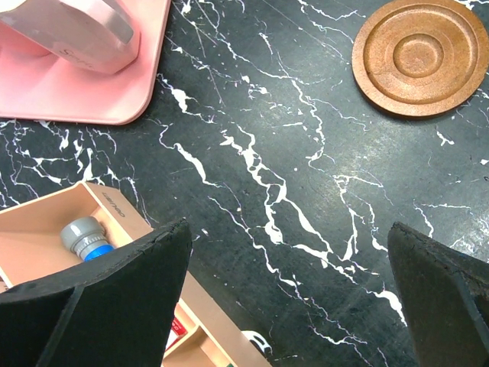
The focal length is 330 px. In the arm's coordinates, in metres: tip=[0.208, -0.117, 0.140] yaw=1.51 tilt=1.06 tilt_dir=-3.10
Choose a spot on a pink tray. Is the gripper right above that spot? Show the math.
Pink tray: at (30, 87)
Spot straight below the gripper: (318, 234)
Gap right in the image ~ -0.318 m
Gap up in the image ~ 0.161 m
Image right, in the arm's axes = (cos(yaw), sin(yaw)) = (cos(1.51), sin(1.51)) = (0.061, 0.998)
Image up, in the arm's axes = (-sin(yaw), cos(yaw)) = (-0.998, 0.061)
Move = gap right * image right + gap up * image up = -0.318 * (0.061, 0.998) + 0.161 * (-0.998, 0.061) = (-0.180, -0.308) m
Goal = tip + move = (0.208, -0.117) + (-0.180, -0.308) = (0.028, -0.425) m
Length of the move = sqrt((-0.180)**2 + (-0.308)**2) = 0.357 m
Lined up (within 0.02 m)? 0.357 >= 0.02, so no
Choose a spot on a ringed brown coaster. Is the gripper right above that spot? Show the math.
Ringed brown coaster: at (422, 46)
Spot straight below the gripper: (318, 234)
Gap right in the image ~ 0.090 m
Gap up in the image ~ 0.157 m
Image right, in the arm's axes = (cos(yaw), sin(yaw)) = (cos(1.51), sin(1.51)) = (0.061, 0.998)
Image up, in the arm's axes = (-sin(yaw), cos(yaw)) = (-0.998, 0.061)
Move = gap right * image right + gap up * image up = 0.090 * (0.061, 0.998) + 0.157 * (-0.998, 0.061) = (-0.151, 0.099) m
Goal = tip + move = (0.208, -0.117) + (-0.151, 0.099) = (0.057, -0.018) m
Length of the move = sqrt((-0.151)**2 + 0.099**2) = 0.181 m
Lined up (within 0.02 m)? 0.181 >= 0.02, so no
